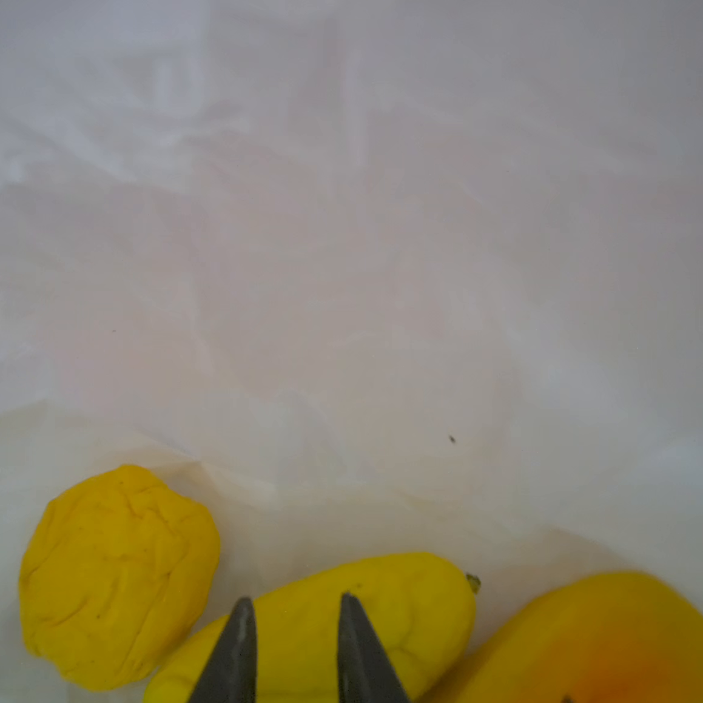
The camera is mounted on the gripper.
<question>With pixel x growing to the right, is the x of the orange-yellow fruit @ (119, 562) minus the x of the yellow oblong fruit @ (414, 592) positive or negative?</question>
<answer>negative</answer>
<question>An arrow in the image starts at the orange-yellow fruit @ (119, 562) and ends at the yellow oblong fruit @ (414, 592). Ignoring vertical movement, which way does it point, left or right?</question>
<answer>right</answer>
